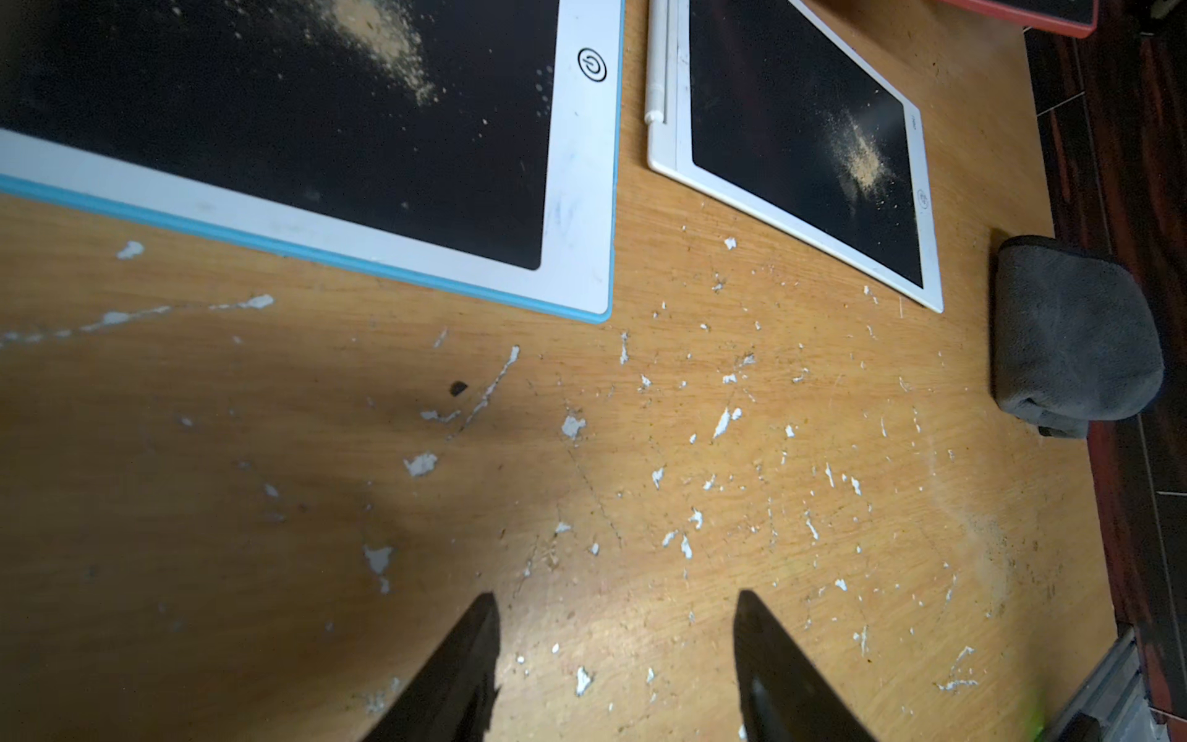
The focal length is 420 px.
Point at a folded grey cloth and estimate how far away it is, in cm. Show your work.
Pixel: (1072, 334)
Edges: (1077, 248), (1077, 438)
Apparent size = 438 − 248 = 190 px
Actual size ≈ 15.2 cm
Distance from the camera = focal length × actual size / apparent size = 420 × 15.2 / 190 = 33.6 cm
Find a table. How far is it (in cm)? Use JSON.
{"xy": [708, 451], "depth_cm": 17.8}
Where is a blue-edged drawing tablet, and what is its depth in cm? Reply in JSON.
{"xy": [290, 127], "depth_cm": 11.2}
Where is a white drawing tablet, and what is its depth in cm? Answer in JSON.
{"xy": [795, 143], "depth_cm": 23.2}
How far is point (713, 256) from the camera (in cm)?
19.3
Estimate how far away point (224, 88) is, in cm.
10.6
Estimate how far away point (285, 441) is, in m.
0.107
